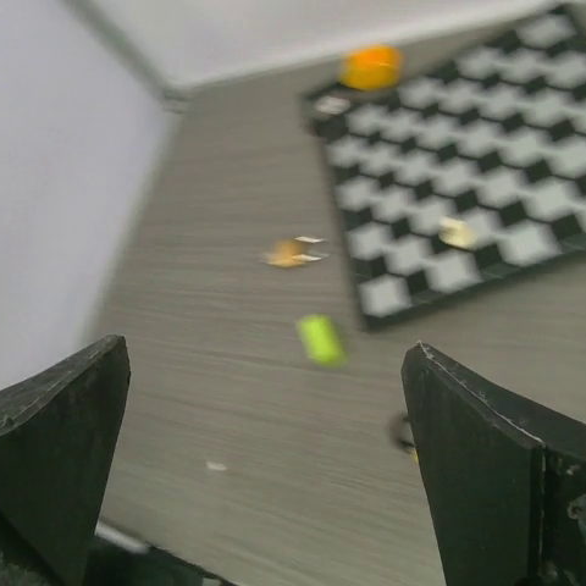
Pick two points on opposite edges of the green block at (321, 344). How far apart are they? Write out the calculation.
Real span ≈ 5.7 cm
Edge pixels: (311, 316), (330, 366)
Span in the image = √((330 − 311)² + (366 − 316)²) = 53 px
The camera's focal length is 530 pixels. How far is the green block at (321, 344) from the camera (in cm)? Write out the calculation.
Distance = focal length × real span / span in the image = 530 × 5.7 / 53 = 57.0 cm
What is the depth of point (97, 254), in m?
0.87
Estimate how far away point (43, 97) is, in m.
0.80
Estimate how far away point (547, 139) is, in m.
0.52
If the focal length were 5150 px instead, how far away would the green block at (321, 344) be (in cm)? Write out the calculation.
Distance = focal length × real span / span in the image = 5150 × 5.7 / 53 = 553.9 cm
